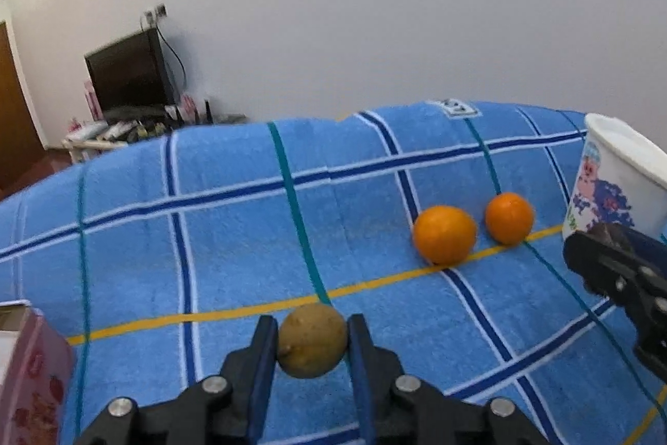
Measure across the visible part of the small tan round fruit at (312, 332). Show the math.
Actual size ≈ 2.8 cm
Opposite edges: (312, 303), (312, 378)
Size in the image = 378 - 303 = 75 px
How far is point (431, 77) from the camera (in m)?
0.931
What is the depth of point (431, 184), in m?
0.206
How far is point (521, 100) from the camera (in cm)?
81.2
